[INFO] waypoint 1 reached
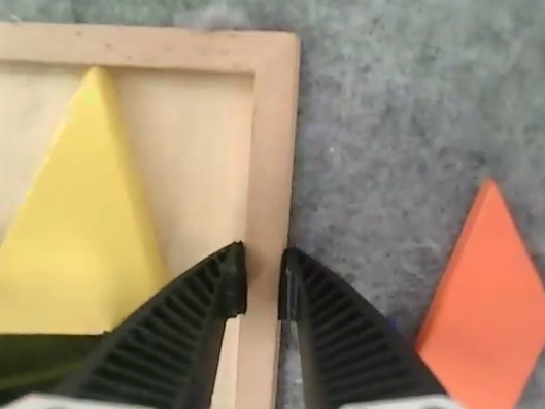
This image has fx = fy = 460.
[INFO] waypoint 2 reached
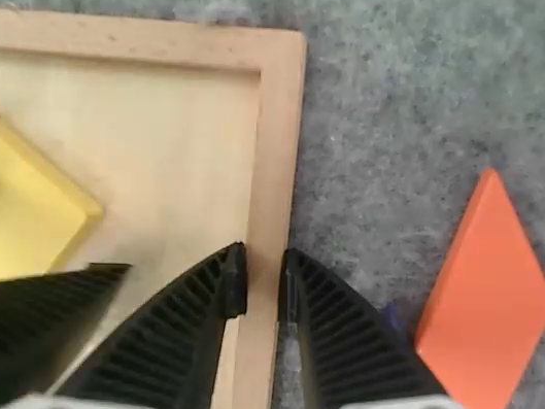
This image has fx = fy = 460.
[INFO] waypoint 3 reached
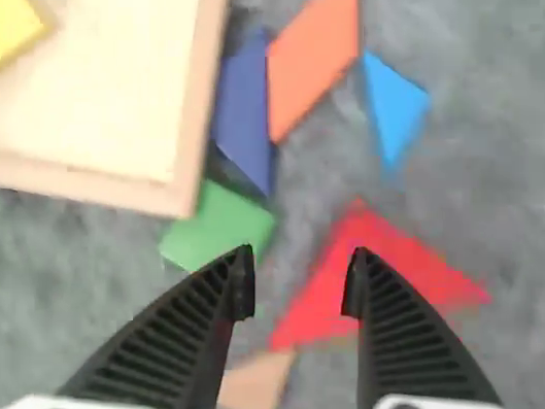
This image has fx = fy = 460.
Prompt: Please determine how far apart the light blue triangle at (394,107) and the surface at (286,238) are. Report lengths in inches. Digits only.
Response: 2.7

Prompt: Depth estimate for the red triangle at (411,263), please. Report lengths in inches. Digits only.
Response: 7.5

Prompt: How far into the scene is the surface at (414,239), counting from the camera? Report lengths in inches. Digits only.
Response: 7.8

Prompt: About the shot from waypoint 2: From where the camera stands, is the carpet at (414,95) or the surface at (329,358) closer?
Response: surface at (329,358)

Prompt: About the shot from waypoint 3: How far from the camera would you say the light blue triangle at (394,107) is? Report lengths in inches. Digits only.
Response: 7.2

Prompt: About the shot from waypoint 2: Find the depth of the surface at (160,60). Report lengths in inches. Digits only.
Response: 4.6

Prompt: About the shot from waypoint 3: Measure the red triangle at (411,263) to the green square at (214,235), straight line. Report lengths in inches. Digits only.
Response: 3.2

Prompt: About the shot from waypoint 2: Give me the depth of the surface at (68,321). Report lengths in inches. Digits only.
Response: 4.0

